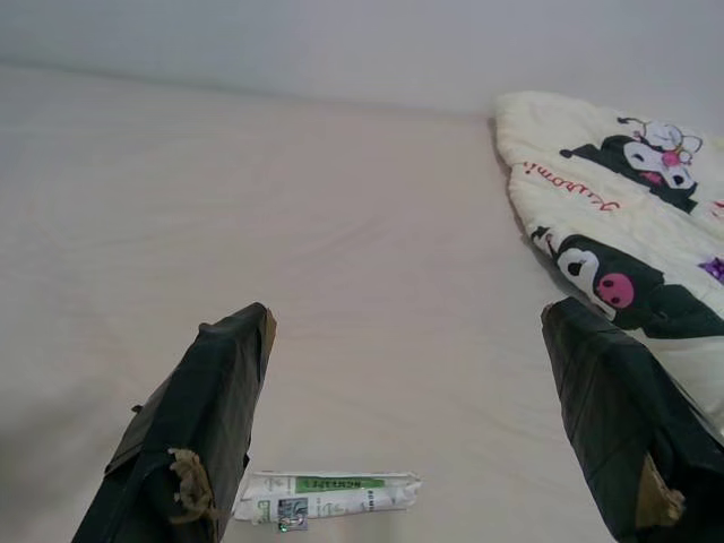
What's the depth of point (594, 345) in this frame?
Around 8.2 cm.
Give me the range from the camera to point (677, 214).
Around 65.7 cm.
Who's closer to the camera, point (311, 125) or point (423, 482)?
Point (423, 482).
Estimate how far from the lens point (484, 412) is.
Around 44.7 cm.
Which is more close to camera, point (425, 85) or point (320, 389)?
Point (320, 389).
